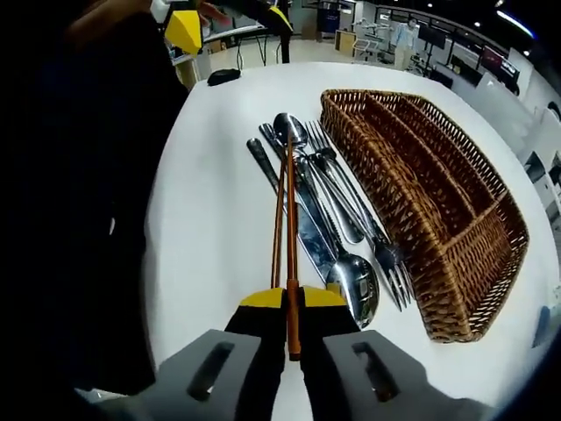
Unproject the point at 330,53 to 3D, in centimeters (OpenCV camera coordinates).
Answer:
(96.6, -372.6, 331.7)

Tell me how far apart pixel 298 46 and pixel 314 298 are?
19.424 feet

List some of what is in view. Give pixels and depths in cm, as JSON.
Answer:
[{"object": "knife", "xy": [307, 228], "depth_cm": 17.4}]

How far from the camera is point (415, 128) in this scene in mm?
251

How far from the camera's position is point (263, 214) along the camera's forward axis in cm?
18.5

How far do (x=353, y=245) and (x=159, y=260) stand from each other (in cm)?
19.9

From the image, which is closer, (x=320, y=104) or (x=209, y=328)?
(x=209, y=328)

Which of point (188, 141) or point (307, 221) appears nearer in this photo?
point (307, 221)

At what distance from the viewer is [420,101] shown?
10.44 inches

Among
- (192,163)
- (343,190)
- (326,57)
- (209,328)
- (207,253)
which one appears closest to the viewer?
(209,328)

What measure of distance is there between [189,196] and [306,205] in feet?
0.455

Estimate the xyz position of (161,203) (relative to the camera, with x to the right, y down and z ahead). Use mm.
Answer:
(-165, -3, 196)

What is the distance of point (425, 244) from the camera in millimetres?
115

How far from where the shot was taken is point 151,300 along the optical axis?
130 mm

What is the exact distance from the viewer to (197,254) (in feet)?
0.528

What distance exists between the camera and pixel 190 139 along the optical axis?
26.6 centimetres

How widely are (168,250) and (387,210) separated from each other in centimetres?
22.7

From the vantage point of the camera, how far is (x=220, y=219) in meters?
0.182
